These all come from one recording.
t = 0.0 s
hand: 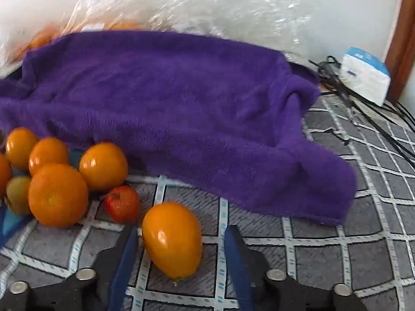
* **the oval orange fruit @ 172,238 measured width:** 31 mm
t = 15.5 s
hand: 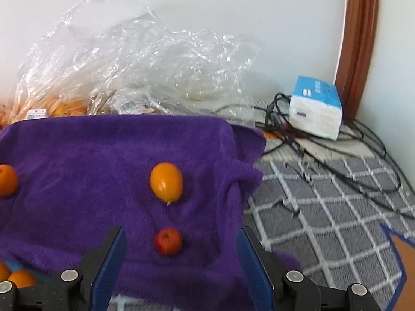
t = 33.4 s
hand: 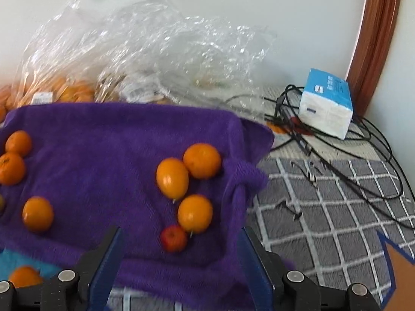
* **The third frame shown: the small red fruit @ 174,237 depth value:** 185 mm
